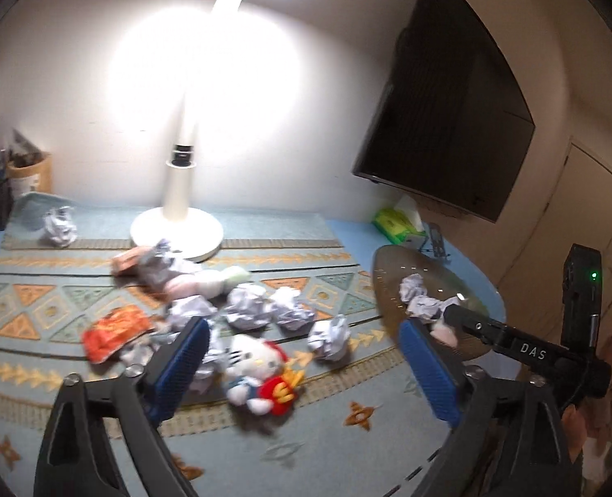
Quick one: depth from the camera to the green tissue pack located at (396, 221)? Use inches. 25.3 in
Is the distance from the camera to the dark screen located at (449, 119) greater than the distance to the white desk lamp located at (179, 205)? yes
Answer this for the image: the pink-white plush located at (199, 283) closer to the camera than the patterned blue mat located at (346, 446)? no
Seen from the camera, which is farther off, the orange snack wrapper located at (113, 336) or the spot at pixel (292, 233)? the spot at pixel (292, 233)
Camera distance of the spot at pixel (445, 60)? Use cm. 34.6 cm
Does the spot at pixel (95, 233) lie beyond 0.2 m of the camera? yes
